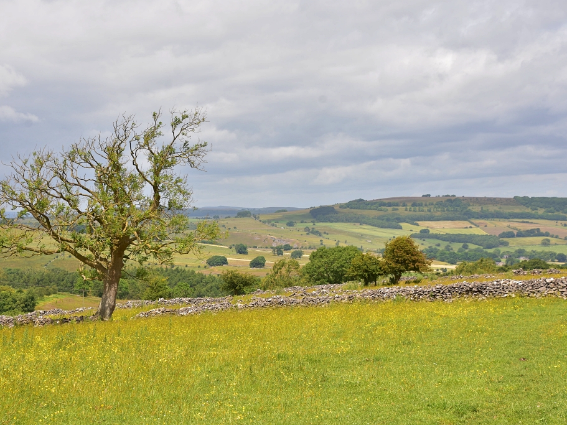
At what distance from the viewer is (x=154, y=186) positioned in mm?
26194

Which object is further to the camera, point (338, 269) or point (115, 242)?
point (338, 269)

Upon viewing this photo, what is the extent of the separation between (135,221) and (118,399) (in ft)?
47.4

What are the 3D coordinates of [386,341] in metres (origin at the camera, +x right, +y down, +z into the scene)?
(4.21, 5.33, 17.95)

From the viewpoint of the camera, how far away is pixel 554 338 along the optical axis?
16814 millimetres

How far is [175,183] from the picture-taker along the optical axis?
26619 mm

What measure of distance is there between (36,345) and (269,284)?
162ft

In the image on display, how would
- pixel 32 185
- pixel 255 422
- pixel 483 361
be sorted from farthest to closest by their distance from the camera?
pixel 32 185
pixel 483 361
pixel 255 422

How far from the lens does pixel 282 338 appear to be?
1885cm

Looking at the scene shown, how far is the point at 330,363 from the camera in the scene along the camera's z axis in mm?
15434

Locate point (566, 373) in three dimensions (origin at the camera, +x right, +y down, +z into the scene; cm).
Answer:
(843, 479, 1317)

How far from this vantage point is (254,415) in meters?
11.1

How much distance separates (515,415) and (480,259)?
71.2 m

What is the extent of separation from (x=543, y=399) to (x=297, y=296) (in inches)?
945

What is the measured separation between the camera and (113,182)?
25.3 m

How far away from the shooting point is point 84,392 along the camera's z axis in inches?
479

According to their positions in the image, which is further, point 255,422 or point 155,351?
point 155,351

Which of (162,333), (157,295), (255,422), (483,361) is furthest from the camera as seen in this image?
(157,295)

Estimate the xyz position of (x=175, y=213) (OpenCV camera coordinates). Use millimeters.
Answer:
(-6680, 46, 26696)

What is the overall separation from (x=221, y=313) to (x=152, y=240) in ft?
21.4

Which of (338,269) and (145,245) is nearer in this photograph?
(145,245)

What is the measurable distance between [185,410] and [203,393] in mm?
1305

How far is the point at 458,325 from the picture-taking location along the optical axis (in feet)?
66.1
